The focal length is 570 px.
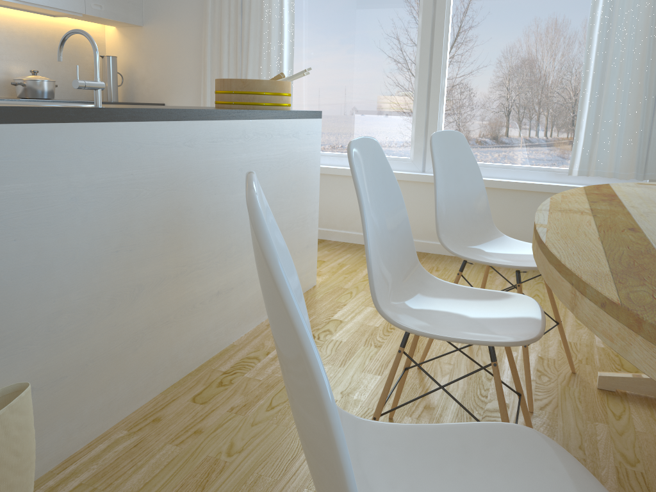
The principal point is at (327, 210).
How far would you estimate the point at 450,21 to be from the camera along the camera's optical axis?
373 centimetres

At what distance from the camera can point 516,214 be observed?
3.68m

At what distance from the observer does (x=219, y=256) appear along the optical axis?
85.8 inches

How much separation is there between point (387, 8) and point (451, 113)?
0.85 metres

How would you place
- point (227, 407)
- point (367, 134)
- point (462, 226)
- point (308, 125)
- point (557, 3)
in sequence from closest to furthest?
1. point (227, 407)
2. point (462, 226)
3. point (308, 125)
4. point (557, 3)
5. point (367, 134)

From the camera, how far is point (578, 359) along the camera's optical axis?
7.57 feet

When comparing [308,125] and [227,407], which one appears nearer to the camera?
[227,407]

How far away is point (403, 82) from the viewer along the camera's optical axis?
392 cm

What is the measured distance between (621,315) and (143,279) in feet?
4.63

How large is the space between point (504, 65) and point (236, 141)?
85.8 inches

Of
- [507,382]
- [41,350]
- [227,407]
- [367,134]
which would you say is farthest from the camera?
[367,134]

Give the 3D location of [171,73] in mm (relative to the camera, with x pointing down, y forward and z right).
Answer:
(-1081, 4501, -1243)

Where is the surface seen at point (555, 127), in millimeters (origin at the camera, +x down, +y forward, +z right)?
(-527, 3595, 1444)

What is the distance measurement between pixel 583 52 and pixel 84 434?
11.0 ft

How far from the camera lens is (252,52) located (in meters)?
4.09

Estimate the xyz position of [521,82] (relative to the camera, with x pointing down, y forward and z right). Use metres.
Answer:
(-0.81, 3.63, 1.24)

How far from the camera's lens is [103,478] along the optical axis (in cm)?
148

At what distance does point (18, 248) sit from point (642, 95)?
3202 millimetres

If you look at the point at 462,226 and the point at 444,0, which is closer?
the point at 462,226

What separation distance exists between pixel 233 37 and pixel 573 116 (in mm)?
2417

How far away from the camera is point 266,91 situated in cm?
267

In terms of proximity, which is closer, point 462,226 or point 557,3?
point 462,226

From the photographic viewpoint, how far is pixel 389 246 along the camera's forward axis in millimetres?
1569
